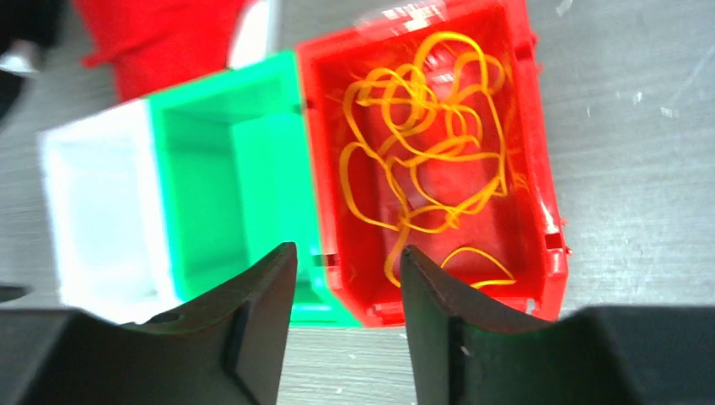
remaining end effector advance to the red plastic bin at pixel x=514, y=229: 6.0 cm
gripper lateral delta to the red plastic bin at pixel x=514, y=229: 10.9 cm to the right
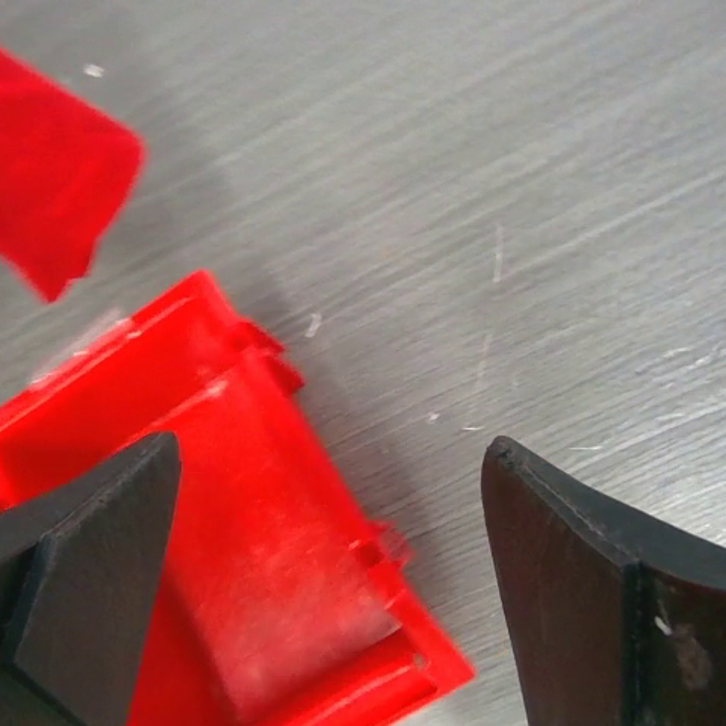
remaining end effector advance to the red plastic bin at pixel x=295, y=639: 1.1 cm
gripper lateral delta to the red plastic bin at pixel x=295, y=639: 1.6 cm to the left
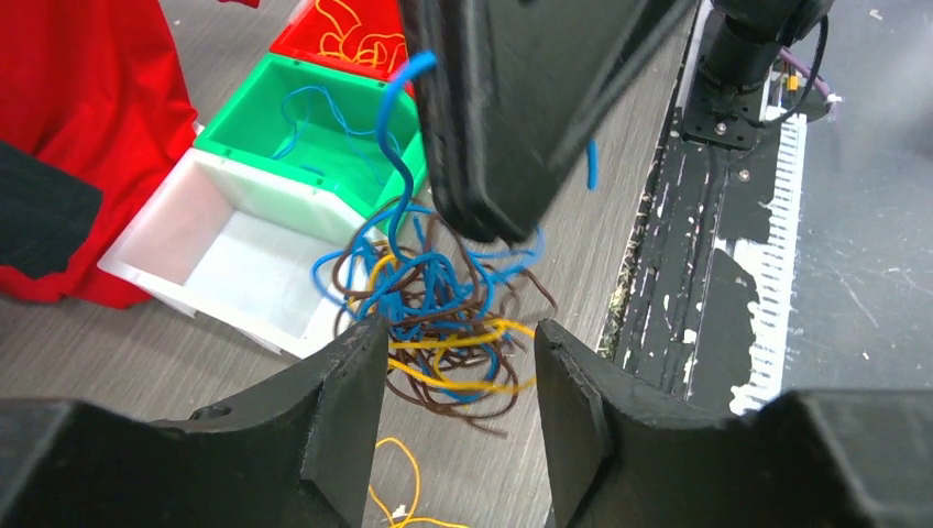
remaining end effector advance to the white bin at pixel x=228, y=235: 22.9 cm
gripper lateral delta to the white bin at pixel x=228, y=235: 22.3 cm to the left
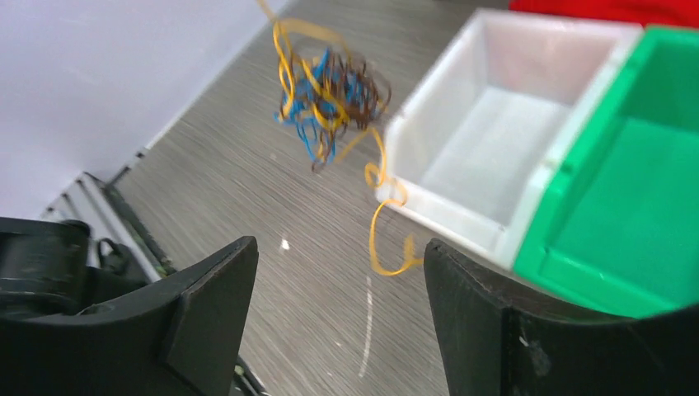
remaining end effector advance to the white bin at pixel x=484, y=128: 18.7 cm
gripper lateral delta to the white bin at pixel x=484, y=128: 13.5 cm to the right
